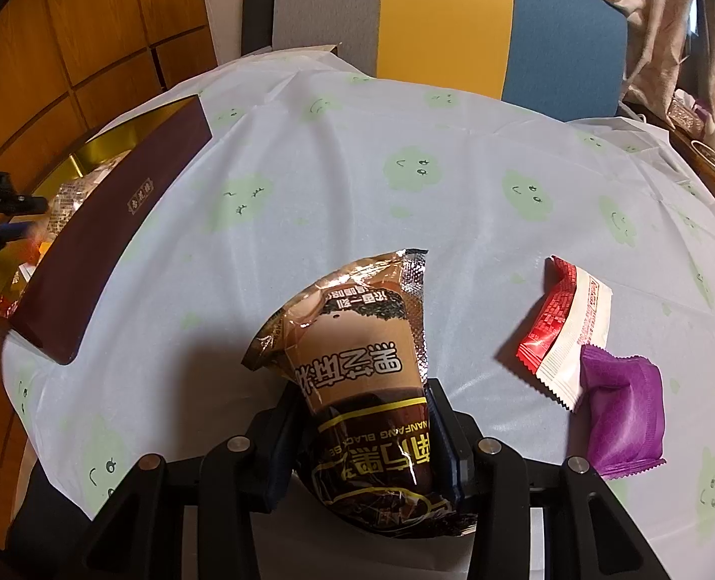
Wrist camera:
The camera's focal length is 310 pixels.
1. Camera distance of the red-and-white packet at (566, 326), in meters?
0.121 m.
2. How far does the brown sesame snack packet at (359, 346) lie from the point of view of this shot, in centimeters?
9.2 cm.
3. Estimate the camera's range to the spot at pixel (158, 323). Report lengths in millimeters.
144 mm.
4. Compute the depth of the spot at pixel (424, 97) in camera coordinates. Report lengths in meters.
0.322 m.
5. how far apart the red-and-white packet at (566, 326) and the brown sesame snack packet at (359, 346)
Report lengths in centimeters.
10.1 cm.
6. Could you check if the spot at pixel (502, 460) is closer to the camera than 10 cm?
Yes.
